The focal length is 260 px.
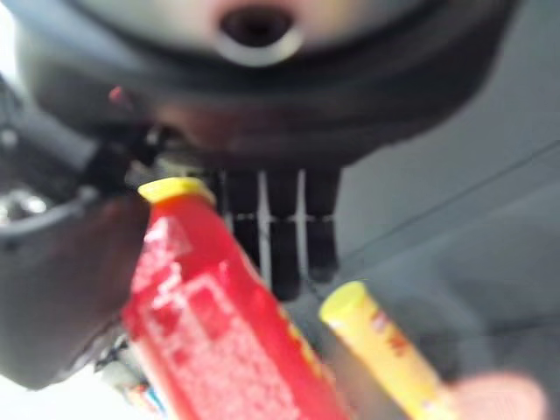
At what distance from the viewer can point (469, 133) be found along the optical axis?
32.2cm

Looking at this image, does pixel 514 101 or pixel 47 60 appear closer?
pixel 47 60

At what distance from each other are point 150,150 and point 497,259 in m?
0.463

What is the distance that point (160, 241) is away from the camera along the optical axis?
0.085 m

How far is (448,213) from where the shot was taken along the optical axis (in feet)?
1.258

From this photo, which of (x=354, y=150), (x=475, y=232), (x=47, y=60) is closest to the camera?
(x=47, y=60)

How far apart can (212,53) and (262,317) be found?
81 millimetres

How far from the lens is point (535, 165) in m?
0.298

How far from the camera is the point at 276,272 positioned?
11.6cm

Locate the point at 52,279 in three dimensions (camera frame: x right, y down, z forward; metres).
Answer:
(-0.053, 0.014, 0.062)

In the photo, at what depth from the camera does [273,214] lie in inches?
4.54

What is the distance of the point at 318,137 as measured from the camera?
0.217 feet

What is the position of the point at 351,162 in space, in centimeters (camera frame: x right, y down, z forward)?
(2.2, -1.7, 7.9)

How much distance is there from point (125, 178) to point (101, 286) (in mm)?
33

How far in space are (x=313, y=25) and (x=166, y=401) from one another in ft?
0.369

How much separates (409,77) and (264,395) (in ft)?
0.312

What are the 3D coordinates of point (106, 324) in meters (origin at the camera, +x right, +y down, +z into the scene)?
(-0.050, 0.030, 0.076)

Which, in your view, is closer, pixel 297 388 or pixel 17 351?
pixel 17 351

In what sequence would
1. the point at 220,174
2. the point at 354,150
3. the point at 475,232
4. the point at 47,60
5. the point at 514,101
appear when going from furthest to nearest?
the point at 475,232 > the point at 514,101 > the point at 220,174 > the point at 354,150 > the point at 47,60

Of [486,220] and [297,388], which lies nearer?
[297,388]

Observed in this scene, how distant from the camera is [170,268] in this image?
0.281 ft

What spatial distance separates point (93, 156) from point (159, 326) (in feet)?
0.176

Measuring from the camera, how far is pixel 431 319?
49.2 centimetres
